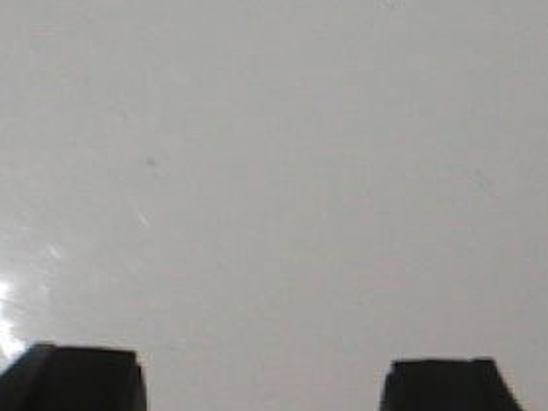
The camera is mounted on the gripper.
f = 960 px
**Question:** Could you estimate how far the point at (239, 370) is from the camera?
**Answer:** Roughly 41.8 cm.

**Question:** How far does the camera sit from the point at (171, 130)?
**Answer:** Roughly 46.9 cm.

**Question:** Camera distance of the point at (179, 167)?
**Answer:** Roughly 46.0 cm.

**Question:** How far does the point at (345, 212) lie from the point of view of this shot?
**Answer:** Roughly 45.7 cm.

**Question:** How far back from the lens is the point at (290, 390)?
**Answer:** Roughly 41.6 cm.

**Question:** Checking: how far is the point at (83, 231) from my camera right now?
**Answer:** Roughly 44.1 cm.

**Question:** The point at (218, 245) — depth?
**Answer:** Roughly 44.4 cm.

